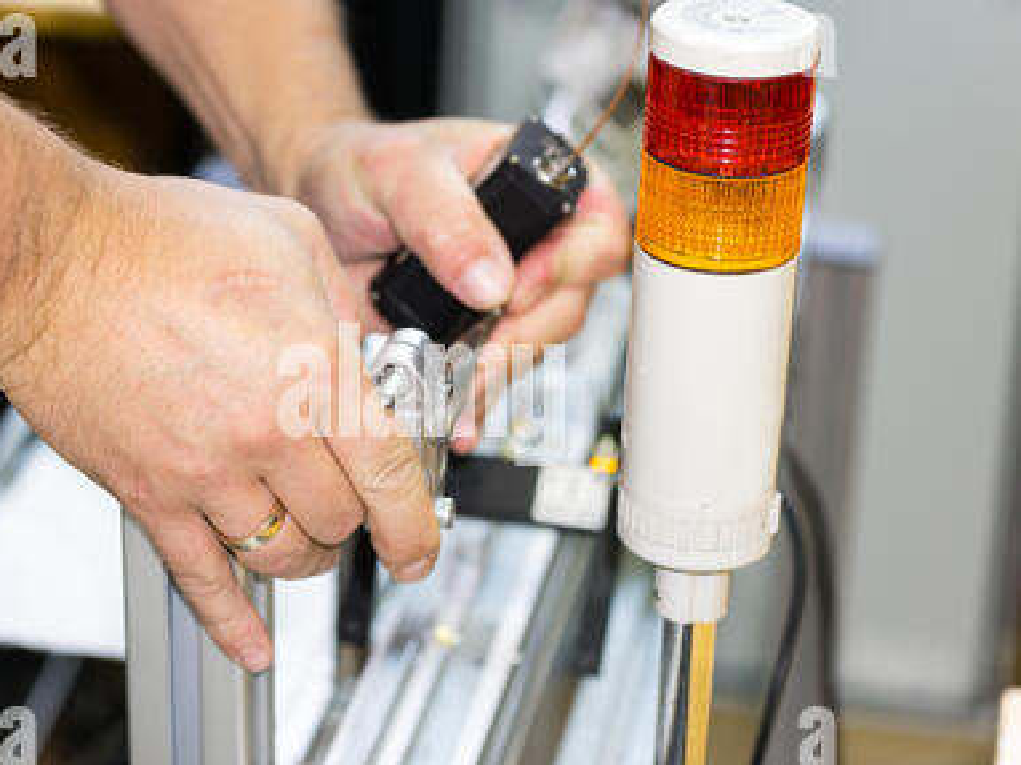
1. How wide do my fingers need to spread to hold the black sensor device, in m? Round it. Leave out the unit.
0.03
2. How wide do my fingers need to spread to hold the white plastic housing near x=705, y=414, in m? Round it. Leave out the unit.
0.06
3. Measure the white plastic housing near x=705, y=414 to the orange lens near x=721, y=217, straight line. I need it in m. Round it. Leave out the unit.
0.07
